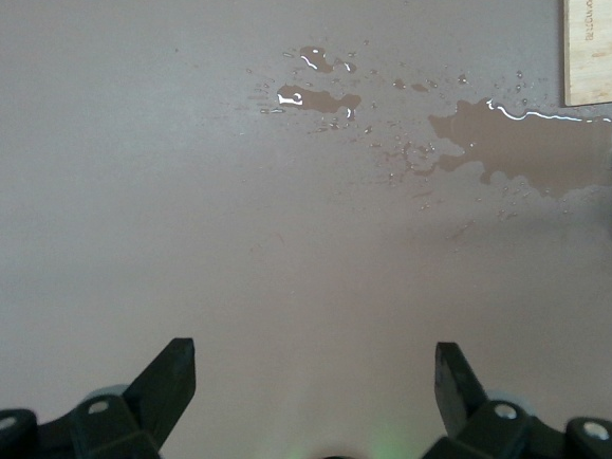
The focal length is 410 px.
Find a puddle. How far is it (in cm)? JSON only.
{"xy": [560, 152], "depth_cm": 59.6}
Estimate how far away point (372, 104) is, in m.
0.59
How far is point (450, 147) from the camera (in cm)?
60.0
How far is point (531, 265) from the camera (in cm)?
63.0
